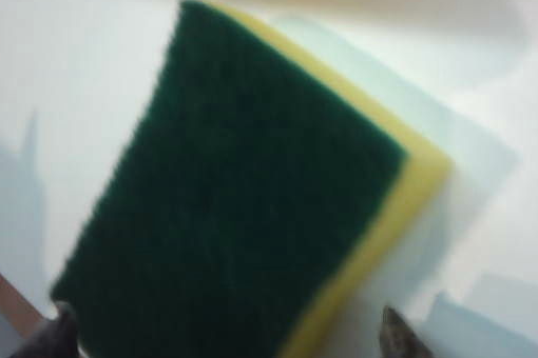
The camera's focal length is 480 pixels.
Tell me how much farther the gripper must advance to line up with the sponge. A rough figure will do.
around 20 mm
In the gripper's own coordinates, how far up or down is the sponge from its approach axis? A rough figure will do.
17 mm up
sideways offset the sponge vs gripper
A rough figure will do.
6 mm right
